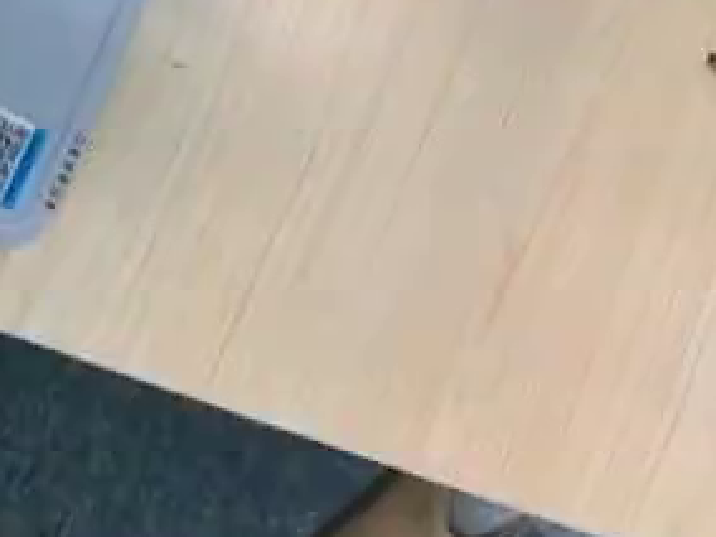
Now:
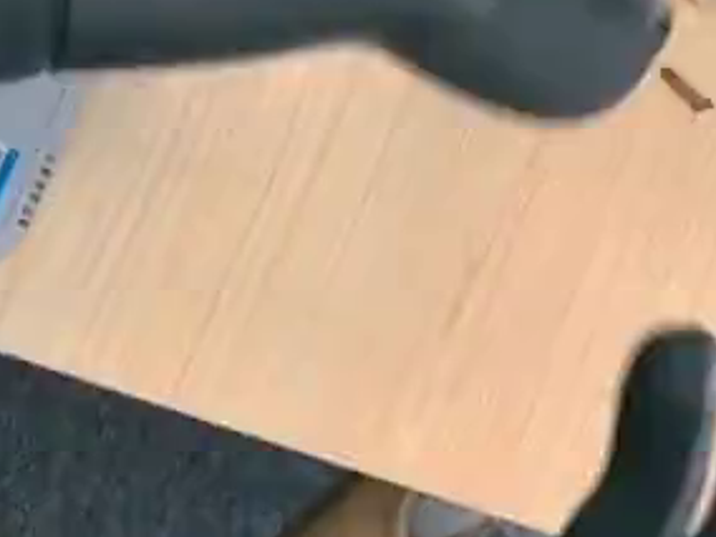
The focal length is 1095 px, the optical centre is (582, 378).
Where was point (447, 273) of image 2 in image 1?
[487, 267]
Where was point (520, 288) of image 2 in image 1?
[561, 283]
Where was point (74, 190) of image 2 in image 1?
[103, 178]
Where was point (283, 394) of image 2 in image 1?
[317, 391]
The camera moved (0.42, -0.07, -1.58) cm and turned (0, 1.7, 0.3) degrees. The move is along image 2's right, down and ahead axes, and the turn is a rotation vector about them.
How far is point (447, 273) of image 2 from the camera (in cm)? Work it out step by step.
Same point in image 1: (487, 267)
Lens distortion: small
Corrected for the turn = (487, 267) rotated by (0, -1.7, -0.3) degrees = (454, 267)
Disparity in x = 454 - 447 = 7 px, too small to triangulate
Estimated depth: about 43.6 cm
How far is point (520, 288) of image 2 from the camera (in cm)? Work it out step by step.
Same point in image 1: (561, 283)
Lens distortion: small
Corrected for the turn = (561, 283) rotated by (0, -1.7, -0.3) degrees = (528, 283)
Disparity in x = 528 - 520 = 8 px, too small to triangulate
Estimated depth: about 46.7 cm
